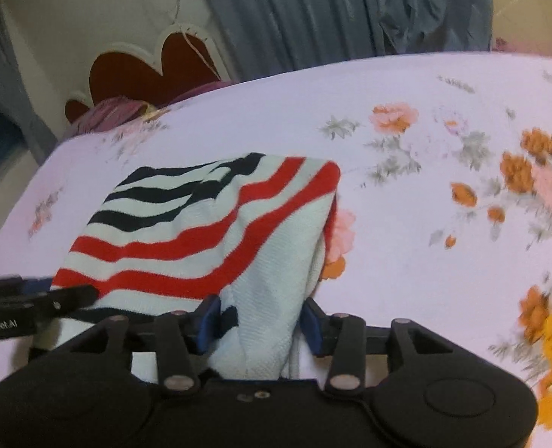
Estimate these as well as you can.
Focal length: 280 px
Which one is deeper in the image, the point at [217, 47] or the point at [346, 258]?

The point at [217, 47].

Who is nearer to the camera, the point at [201, 435] or the point at [283, 330]?

The point at [201, 435].

Are the camera and the point at [73, 314] separated by more than 10 centimetres? Write 1 for yes and 0 for no.

1

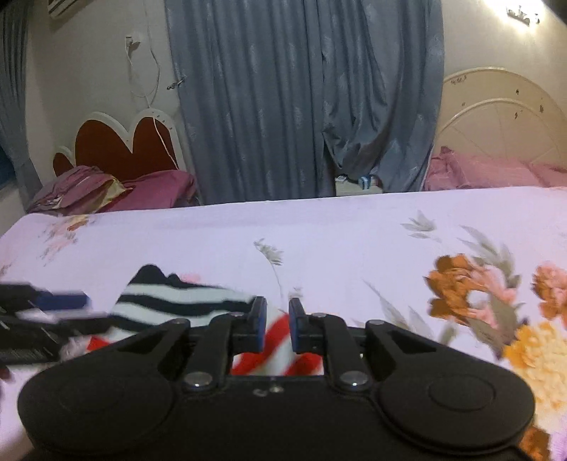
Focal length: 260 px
Which one is deeper in the image, the point at [421, 129] or the point at [234, 109]?

The point at [234, 109].

Are the camera and the point at [196, 184] separated by more than 71 centimetres? Write 1 for yes and 0 for no.

1

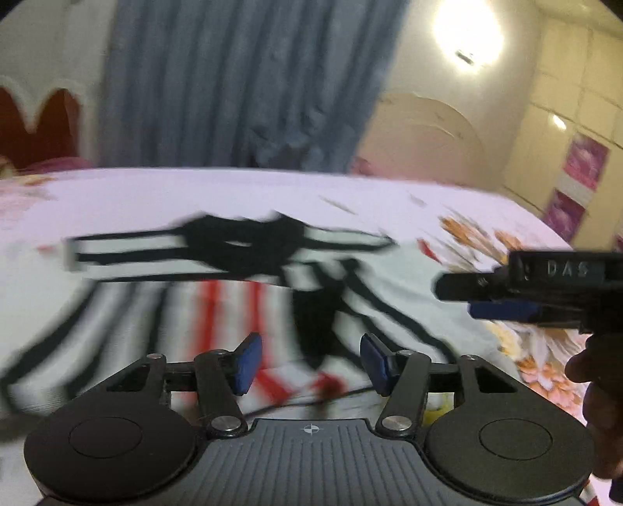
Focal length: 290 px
Which one is deeper in the image, the point at [450, 180] or the point at [291, 209]?

The point at [450, 180].

Are the camera and the point at [228, 206] separated by more than 60 centimetres? Write 1 for yes and 0 for no.

0

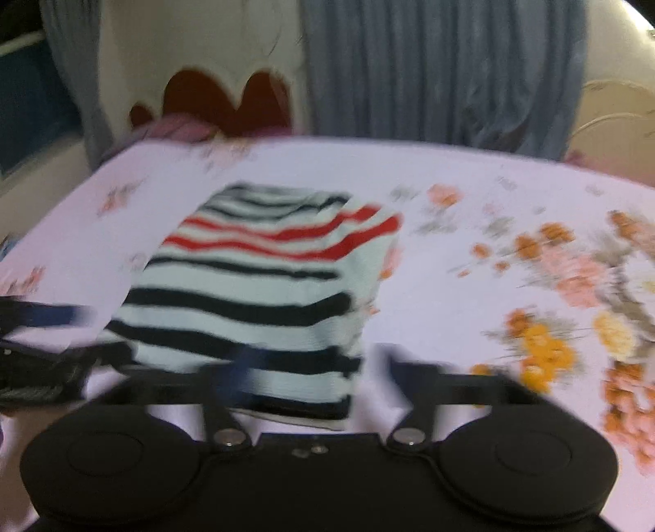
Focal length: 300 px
Which one is deeper in the image, the point at [194, 70] or the point at [581, 301]?

The point at [194, 70].

Are the camera and the point at [239, 156] separated by more than 100 centimetres? Write 1 for yes and 0 for no.

0

